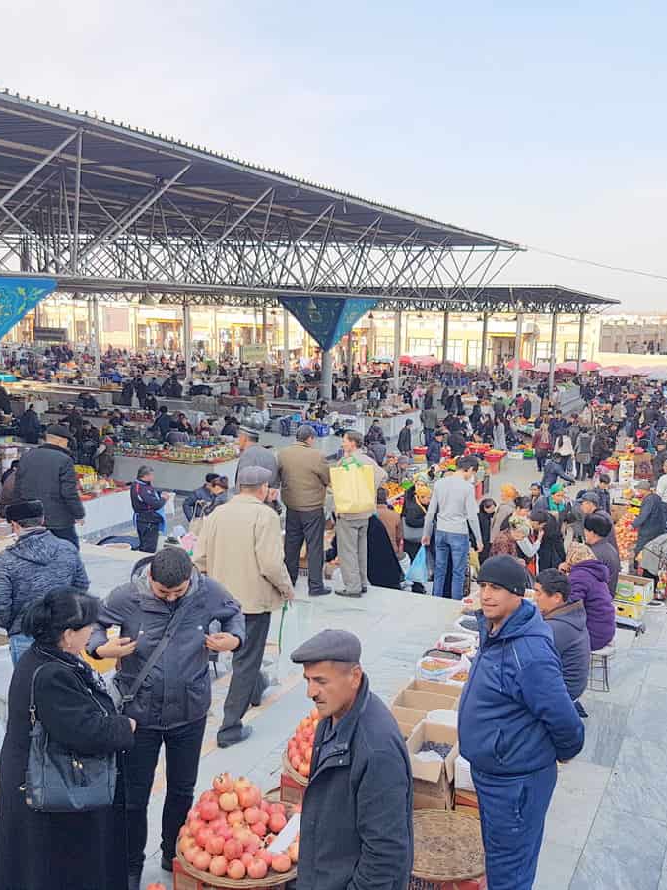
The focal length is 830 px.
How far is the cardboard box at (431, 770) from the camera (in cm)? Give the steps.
Endpoints: (430, 722), (430, 809)
Real size ≈ 39.6 cm
Size in the image = 809 - 722 = 87 px
Distance = focal length * real size / size in the image = 830 * 39.6 / 87 = 377.8 cm
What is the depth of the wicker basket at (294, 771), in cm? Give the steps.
Endpoints: (283, 756), (306, 786)
Real size ≈ 16.9 cm
Size in the image = sqrt((306 - 283)^2 + (786 - 756)^2) = 38 px
Distance = focal length * real size / size in the image = 830 * 16.9 / 38 = 369.1 cm
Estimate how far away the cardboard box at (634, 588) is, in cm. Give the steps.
Endpoints: (615, 589), (654, 589)
Real size ≈ 36.6 cm
Size in the image = 654 - 615 = 39 px
Distance = focal length * real size / size in the image = 830 * 36.6 / 39 = 778.9 cm
